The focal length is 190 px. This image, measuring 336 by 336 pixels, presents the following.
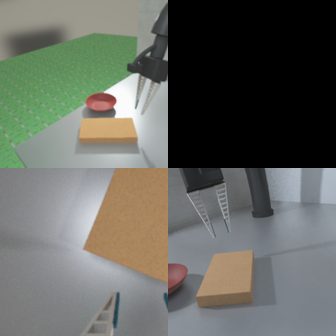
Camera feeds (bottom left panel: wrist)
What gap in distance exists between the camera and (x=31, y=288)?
245 millimetres

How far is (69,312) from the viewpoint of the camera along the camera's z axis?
227mm

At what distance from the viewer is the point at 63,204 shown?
0.24 m

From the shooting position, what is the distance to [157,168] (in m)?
0.18

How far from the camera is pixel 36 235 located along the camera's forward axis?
0.25 meters

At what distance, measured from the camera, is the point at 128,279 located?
20.8cm
